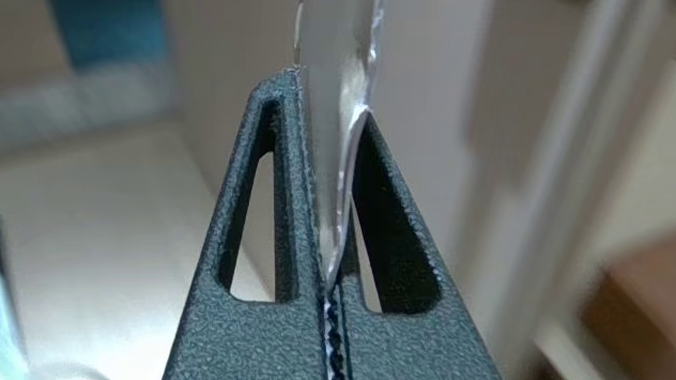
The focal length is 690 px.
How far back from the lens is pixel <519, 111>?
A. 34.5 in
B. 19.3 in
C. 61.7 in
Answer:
B
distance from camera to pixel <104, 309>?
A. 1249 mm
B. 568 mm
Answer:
A
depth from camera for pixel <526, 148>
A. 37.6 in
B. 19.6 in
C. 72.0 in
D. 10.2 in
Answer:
B
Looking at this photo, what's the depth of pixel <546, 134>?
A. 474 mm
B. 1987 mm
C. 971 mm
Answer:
A
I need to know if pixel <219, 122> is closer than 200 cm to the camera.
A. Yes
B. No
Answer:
A
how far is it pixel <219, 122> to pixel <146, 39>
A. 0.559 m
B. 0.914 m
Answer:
A
